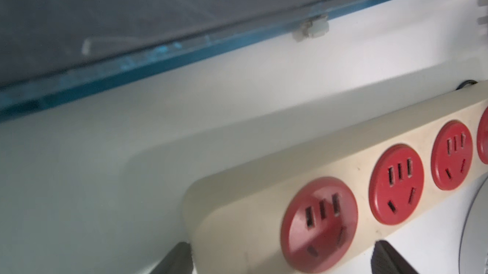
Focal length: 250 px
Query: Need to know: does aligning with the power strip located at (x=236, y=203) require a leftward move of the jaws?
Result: yes
